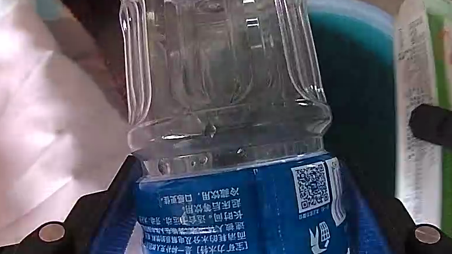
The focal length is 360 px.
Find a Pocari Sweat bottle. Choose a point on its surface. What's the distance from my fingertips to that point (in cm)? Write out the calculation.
Where the fingertips would meet: pixel (235, 168), depth ~ 13.1 cm
Pocari Sweat bottle: pixel (239, 191), depth ~ 8.1 cm
Forward = object depth - fingertip depth = 8.1 - 13.1 = -5.0 cm
Right of the fingertips ~ 0.1 cm
Down from the fingertips ~ -0.8 cm
Total distance = sqrt(forward**2 + right**2 + down**2) = sqrt((-5.0)**2 + 0.1**2 + (-0.8)**2) = 5.1 cm
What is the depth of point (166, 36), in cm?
10.0
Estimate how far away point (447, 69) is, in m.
0.17
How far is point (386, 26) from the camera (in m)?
0.28
